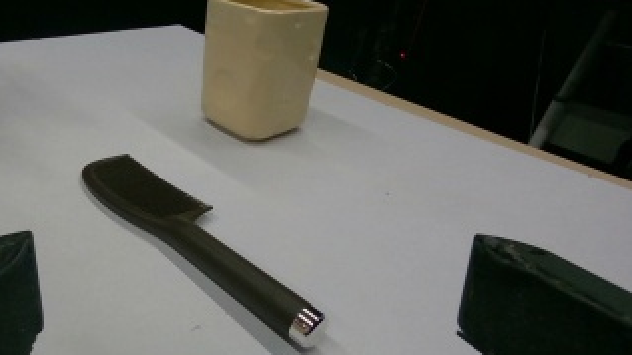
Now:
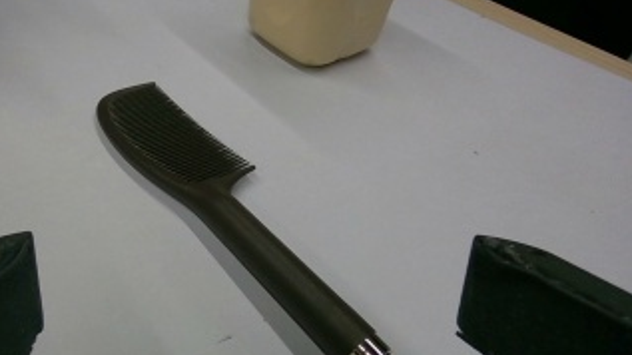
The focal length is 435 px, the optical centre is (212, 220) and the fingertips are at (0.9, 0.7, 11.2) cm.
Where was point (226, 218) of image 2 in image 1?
[190, 239]
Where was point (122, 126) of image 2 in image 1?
[103, 183]
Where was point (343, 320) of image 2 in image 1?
[285, 297]
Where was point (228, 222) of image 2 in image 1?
[192, 242]
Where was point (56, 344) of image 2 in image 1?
[53, 342]
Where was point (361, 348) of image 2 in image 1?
[301, 316]
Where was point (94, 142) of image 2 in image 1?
[80, 196]
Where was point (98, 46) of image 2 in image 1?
[79, 130]
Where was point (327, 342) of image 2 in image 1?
[275, 317]
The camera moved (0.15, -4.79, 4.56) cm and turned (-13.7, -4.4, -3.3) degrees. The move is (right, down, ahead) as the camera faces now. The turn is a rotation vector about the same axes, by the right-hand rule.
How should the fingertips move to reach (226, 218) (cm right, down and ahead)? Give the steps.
Match in image 1: (190, 239)
Lens distortion: small
With the camera's turn undone = (190, 239) rotated by (13.7, 4.4, 3.3) degrees = (225, 134)
Shift in y = 134 - 218 = -84 px
Pixels from centre = 134 - 220 = -86 px
Depth = (focal length * move down - pixels from centre * move ahead) / shift = (435 * (-4.79) - (-86) * 4.56) / (-84) = (-2083.65 - (-392.16)) / (-84) = -1691.49 / (-84) = 20.1 cm
Right of the camera = (x - centre x) * depth / focal length = (226 - 212) * 20.1 / 435 = 0.6 cm
Down from the camera = (y - centre y) * depth / focal length = (218 - 220) * 20.1 / 435 = -0.1 cm
Offset = (right, down, depth) - fingertips = (0.6, -0.1, 20.1) - (0.9, 0.7, 11.2) = (-0.3, -0.8, 8.9) cm
Between the fingers? no
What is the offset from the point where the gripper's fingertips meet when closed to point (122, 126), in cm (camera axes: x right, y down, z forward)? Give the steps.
Match in image 1: (103, 183)
Lens distortion: small
With the camera's turn undone = (103, 183) rotated by (13.7, 4.4, 3.3) degrees = (139, 70)
Shift in y = 70 - 126 = -56 px
Pixels from centre = 70 - 220 = -150 px
Depth = (focal length * move down - pixels from centre * move ahead) / shift = (435 * (-4.79) - (-150) * 4.56) / (-56) = (-2083.65 - (-684)) / (-56) = -1399.65 / (-56) = 25.0 cm
Right of the camera = (x - centre x) * depth / focal length = (122 - 212) * 25.0 / 435 = -5.2 cm
Down from the camera = (y - centre y) * depth / focal length = (126 - 220) * 25.0 / 435 = -5.4 cm
Offset = (right, down, depth) - fingertips = (-5.2, -5.4, 25.0) - (0.9, 0.7, 11.2) = (-6.1, -6.1, 13.8) cm
Between the fingers? no
